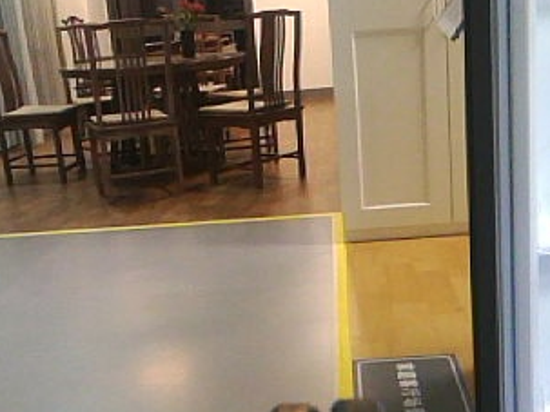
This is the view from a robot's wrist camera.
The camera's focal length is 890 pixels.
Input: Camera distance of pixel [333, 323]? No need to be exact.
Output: 9 feet
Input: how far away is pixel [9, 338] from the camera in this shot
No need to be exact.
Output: 10 feet
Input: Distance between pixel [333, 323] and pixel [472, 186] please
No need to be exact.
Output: 6 feet
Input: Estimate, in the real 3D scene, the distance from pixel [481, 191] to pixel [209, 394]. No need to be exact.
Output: 5 feet
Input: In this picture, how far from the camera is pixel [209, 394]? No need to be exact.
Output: 8 feet
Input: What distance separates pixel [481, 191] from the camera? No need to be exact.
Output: 4 feet
